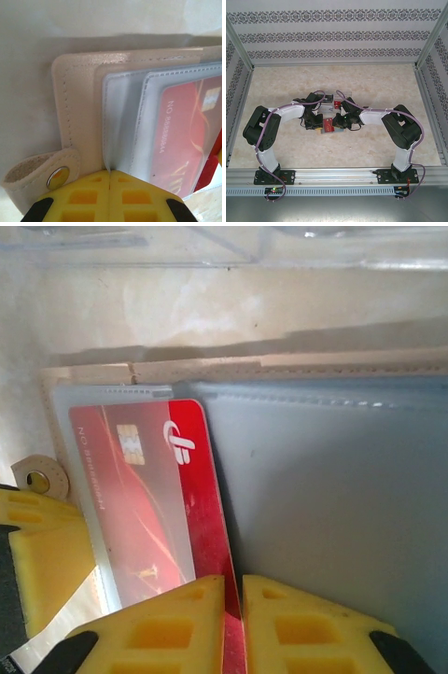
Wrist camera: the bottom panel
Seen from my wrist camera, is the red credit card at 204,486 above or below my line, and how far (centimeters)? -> 2.6 centimetres up
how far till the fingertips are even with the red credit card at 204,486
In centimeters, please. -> 0.8 centimetres
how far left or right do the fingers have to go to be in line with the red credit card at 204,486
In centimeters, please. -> 0.7 centimetres left
